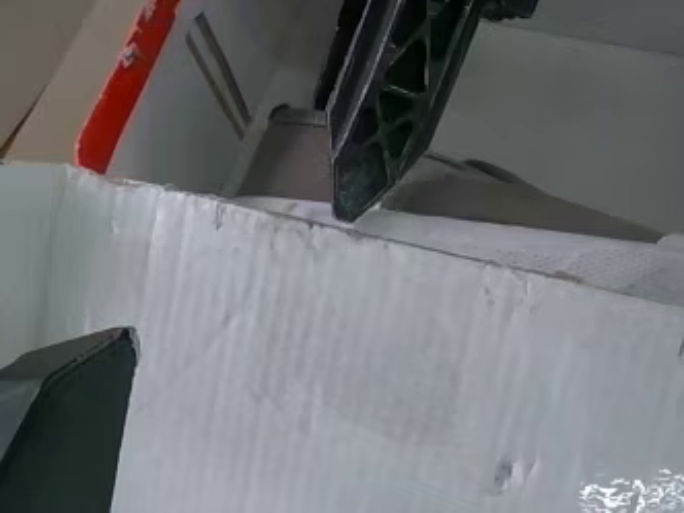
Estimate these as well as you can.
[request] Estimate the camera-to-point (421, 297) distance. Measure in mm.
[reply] 190
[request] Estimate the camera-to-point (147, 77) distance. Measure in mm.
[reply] 250
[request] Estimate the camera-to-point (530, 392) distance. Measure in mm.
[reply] 185
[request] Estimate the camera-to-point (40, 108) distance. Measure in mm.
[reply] 348
